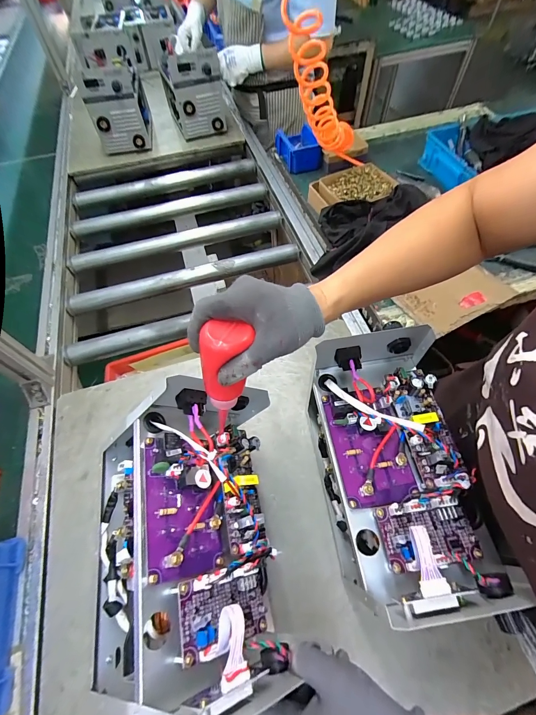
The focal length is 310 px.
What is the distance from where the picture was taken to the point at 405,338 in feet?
1.303

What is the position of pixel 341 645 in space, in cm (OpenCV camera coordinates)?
(9.7, 37.9, 41.0)

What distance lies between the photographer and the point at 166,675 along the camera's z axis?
292mm

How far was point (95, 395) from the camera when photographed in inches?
23.72

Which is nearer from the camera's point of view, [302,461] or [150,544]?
[150,544]

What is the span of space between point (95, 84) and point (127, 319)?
866 mm

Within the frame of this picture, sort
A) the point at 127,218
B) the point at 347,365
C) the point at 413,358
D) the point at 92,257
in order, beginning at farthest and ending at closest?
the point at 127,218
the point at 92,257
the point at 413,358
the point at 347,365

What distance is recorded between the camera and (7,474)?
0.533 metres

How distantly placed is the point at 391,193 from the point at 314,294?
648mm

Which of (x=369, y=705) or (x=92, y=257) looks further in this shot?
(x=92, y=257)

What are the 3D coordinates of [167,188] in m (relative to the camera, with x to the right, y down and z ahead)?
(-0.335, -0.561, 1.034)

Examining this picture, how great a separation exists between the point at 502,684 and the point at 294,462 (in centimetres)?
36.5

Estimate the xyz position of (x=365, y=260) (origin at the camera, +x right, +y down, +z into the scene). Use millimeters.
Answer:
(95, -94, 303)

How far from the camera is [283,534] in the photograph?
0.468 m

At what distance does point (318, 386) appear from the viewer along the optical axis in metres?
0.438

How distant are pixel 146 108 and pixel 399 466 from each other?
144.2cm

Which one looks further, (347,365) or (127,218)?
(127,218)

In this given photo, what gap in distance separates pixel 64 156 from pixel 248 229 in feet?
2.534

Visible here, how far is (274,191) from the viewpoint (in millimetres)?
947

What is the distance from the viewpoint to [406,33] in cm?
166.8

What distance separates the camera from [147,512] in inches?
12.28

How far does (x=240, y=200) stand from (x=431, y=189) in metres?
0.538

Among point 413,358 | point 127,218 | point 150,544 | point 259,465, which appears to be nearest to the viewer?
point 150,544
